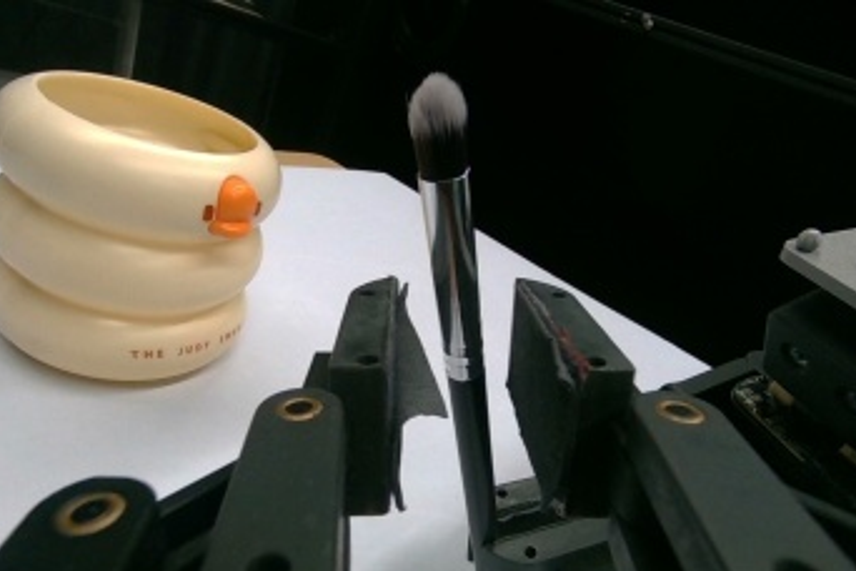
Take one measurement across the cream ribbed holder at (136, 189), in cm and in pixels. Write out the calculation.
True size ≈ 12.8 cm
Edge pixels: (129, 379), (133, 81)
Size in pixels = √((133 - 129)² + (379 - 81)²) = 298 px
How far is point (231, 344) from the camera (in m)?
0.247
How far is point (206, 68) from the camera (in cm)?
203.8
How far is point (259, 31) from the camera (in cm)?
128.5
